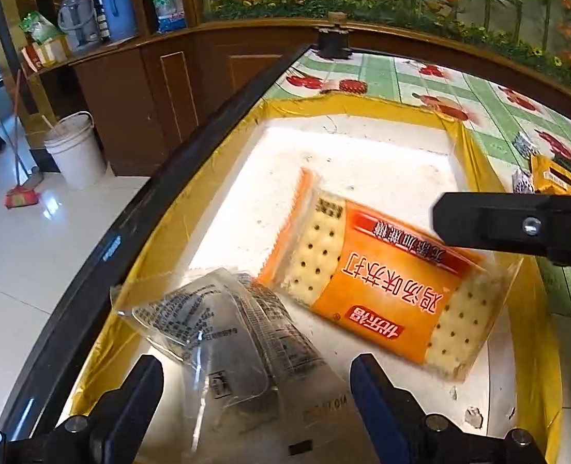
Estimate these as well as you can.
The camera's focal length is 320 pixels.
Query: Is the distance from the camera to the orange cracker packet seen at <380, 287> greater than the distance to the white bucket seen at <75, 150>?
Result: no
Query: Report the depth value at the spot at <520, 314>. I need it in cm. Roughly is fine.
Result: roughly 12 cm
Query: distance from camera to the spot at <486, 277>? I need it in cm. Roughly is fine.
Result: roughly 12 cm
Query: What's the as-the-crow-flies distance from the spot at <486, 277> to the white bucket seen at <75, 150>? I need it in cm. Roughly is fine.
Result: roughly 183 cm
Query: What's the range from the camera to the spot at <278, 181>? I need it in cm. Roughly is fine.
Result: roughly 24 cm
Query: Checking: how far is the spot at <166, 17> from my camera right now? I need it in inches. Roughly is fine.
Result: roughly 43 in
